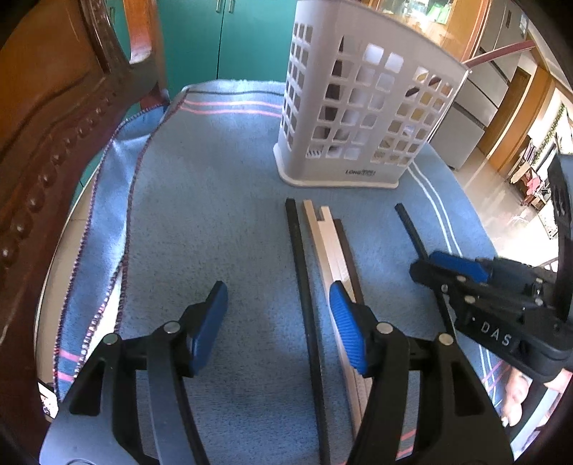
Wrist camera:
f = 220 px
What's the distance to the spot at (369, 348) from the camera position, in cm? Its depth is about 6.4 centimetres.
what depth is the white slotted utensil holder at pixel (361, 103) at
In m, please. Its depth is about 0.128 metres.
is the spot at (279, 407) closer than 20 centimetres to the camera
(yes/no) Yes
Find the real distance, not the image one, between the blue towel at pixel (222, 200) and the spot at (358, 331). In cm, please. Roughly 12.9 centimetres.
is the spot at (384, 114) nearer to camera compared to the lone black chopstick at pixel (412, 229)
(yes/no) Yes
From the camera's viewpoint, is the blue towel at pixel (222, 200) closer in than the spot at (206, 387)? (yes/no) No
